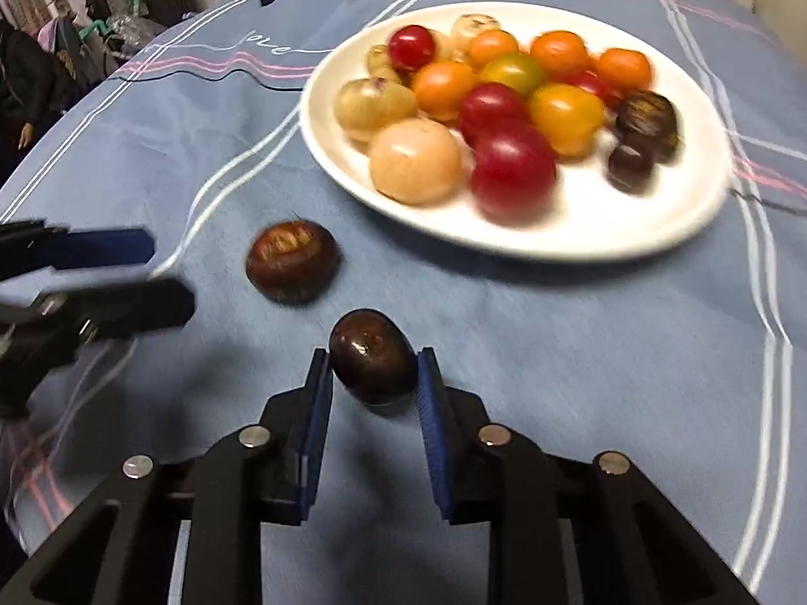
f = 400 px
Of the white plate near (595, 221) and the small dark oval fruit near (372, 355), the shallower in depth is the small dark oval fruit.
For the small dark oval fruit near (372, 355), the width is two centimetres.
